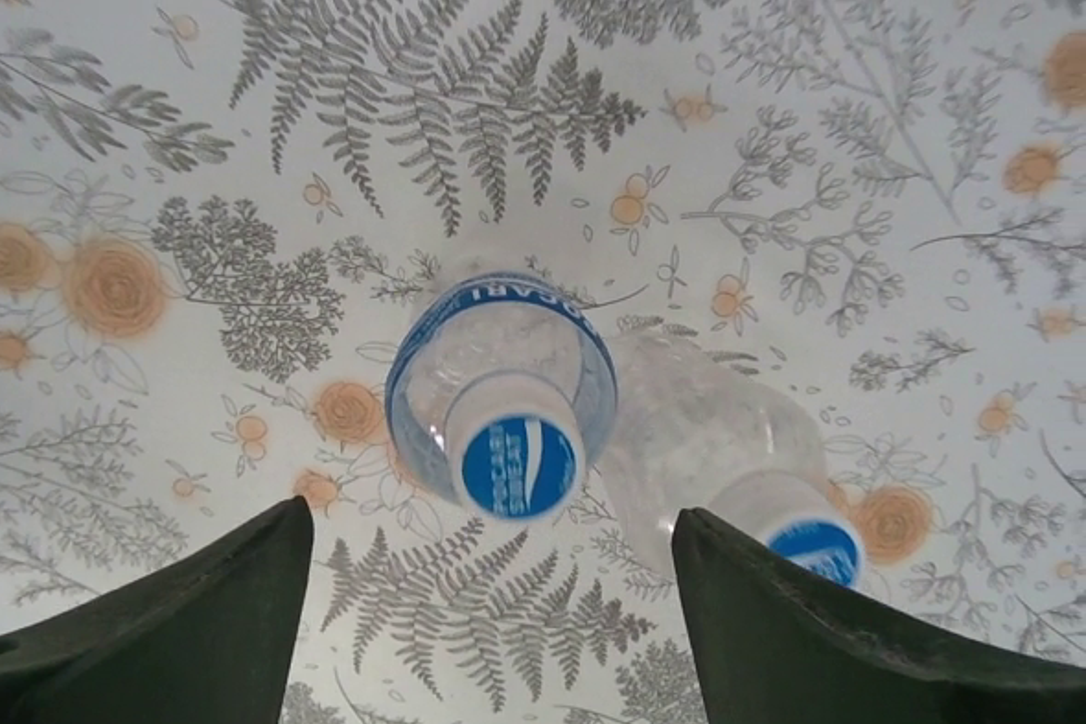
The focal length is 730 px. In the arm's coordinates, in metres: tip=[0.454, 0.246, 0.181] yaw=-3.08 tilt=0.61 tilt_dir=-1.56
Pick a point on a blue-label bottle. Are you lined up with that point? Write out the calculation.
Blue-label bottle: pixel (433, 382)
Where the gripper would land if lowered straight down: (491, 503)
Offset right in the picture ≈ -0.014 m
Offset up in the picture ≈ 0.020 m
Picture right, in the arm's axes = (cos(yaw), sin(yaw)) = (cos(-3.08), sin(-3.08)) = (-0.998, -0.062)
Picture up, in the arm's axes = (-sin(yaw), cos(yaw)) = (0.062, -0.998)
Move = offset right * picture right + offset up * picture up = -0.014 * (-0.998, -0.062) + 0.020 * (0.062, -0.998) = (0.015, -0.019) m
Goal = tip + move = (0.454, 0.246) + (0.015, -0.019) = (0.469, 0.227) m
Distance to move = sqrt(0.015^2 + (-0.019)^2) = 0.024 m
Lined up (within 0.02 m)? 0.024 >= 0.02, so no
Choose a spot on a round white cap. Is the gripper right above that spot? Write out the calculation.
Round white cap: pixel (519, 461)
Where the gripper would land if lowered straight down: (491, 503)
Offset right in the picture ≈ 0.006 m
Offset up in the picture ≈ 0.010 m
Picture right, in the arm's axes = (cos(yaw), sin(yaw)) = (cos(-3.08), sin(-3.08)) = (-0.998, -0.062)
Picture up, in the arm's axes = (-sin(yaw), cos(yaw)) = (0.062, -0.998)
Move = offset right * picture right + offset up * picture up = 0.006 * (-0.998, -0.062) + 0.010 * (0.062, -0.998) = (-0.005, -0.010) m
Goal = tip + move = (0.454, 0.246) + (-0.005, -0.010) = (0.449, 0.236) m
Distance to move = sqrt((-0.005)^2 + (-0.010)^2) = 0.011 m
Lined up (within 0.02 m)? 0.011 < 0.02, so yes
